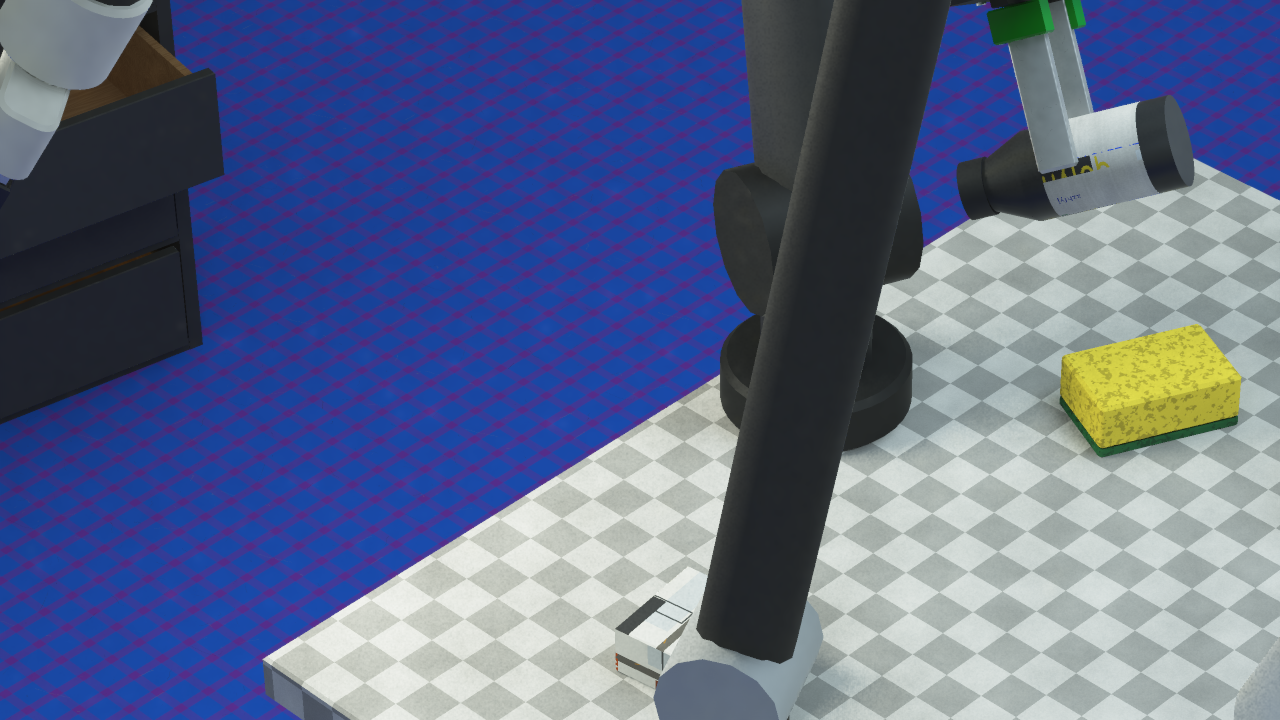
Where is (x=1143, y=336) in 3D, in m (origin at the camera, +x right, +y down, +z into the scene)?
(0.301, -0.014, 2.577)

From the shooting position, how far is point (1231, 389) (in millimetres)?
2546

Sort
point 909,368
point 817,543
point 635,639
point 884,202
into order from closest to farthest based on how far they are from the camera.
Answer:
point 884,202
point 817,543
point 635,639
point 909,368

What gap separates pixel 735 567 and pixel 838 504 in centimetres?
35.4

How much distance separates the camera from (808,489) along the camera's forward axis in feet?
6.973

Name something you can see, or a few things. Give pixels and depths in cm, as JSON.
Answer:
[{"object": "bottle", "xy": [1101, 174], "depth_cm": 212.7}]

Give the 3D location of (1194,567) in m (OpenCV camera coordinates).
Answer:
(0.317, 0.119, 2.459)

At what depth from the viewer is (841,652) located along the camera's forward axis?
7.888 ft

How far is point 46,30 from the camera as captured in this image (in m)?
2.122

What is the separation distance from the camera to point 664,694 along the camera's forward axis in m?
2.214

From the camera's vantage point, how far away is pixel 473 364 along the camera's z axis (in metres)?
4.045

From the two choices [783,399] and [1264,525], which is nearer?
[783,399]

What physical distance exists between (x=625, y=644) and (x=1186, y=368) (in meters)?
0.404

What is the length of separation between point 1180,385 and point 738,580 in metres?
0.467

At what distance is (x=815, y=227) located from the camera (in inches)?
79.66

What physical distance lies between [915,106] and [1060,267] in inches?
28.85

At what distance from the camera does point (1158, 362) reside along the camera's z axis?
2556mm
